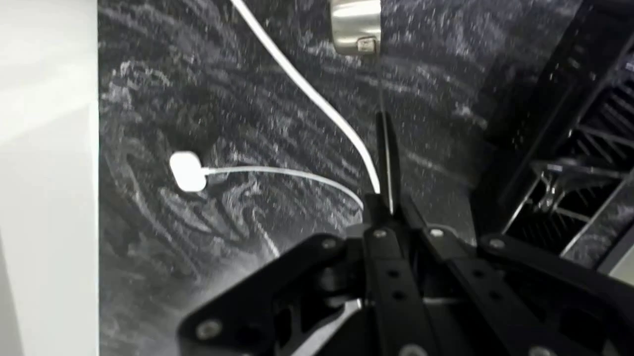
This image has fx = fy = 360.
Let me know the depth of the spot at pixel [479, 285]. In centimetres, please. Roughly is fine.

Somewhere near 9 centimeters.

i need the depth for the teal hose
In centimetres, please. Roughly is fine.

I don't see a teal hose.

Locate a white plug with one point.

[187, 172]

